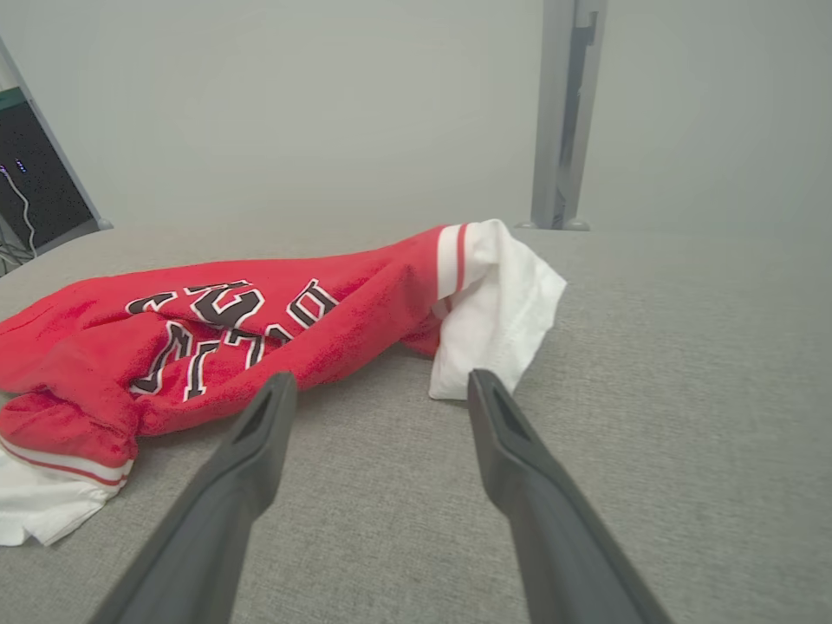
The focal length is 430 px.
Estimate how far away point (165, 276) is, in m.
0.337
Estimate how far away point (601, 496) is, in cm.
18.1
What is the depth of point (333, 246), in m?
0.411
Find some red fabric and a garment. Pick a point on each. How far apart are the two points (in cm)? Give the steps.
Red fabric: at (67, 354), depth ~ 21.9 cm
Garment: at (139, 356), depth ~ 23.4 cm
Offset across the image ~ 3.0 cm
Depth offset = 23.4 - 21.9 = 1.5 cm
Distance = sqrt(offset across the image**2 + depth offset**2) = sqrt(3.0**2 + 1.5**2) = 3.4 cm
